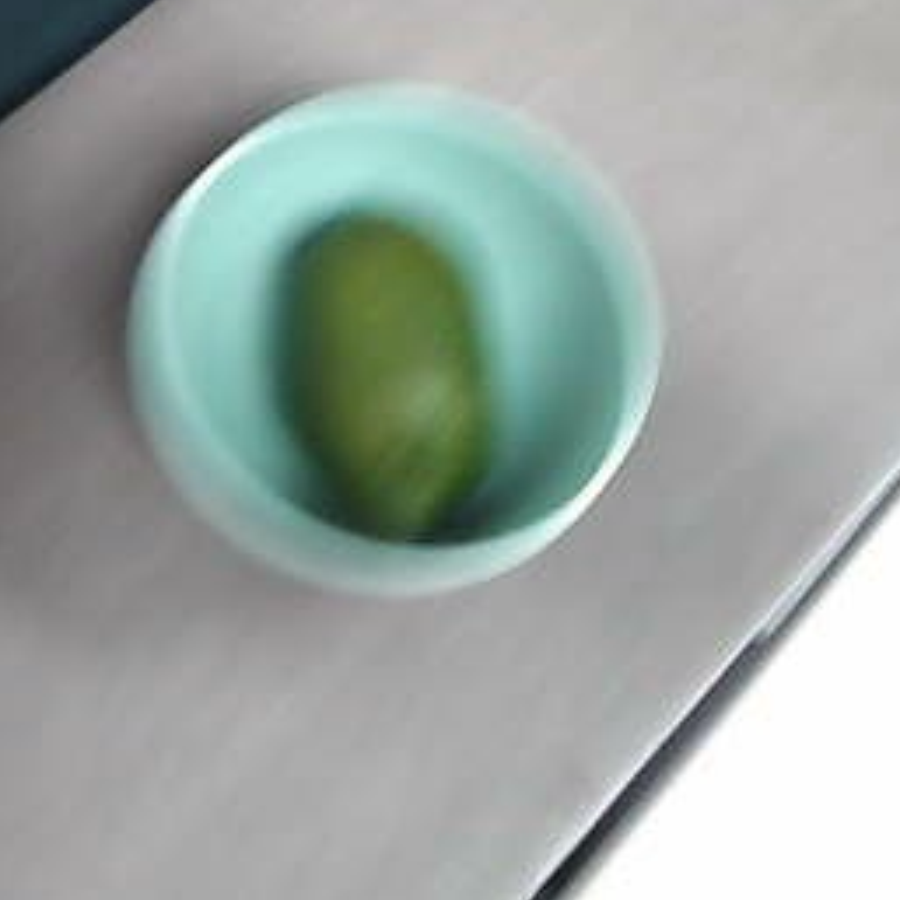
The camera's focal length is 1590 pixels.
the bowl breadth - 12 cm.
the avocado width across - 5 cm.
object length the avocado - 8 cm.
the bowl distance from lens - 37 cm.
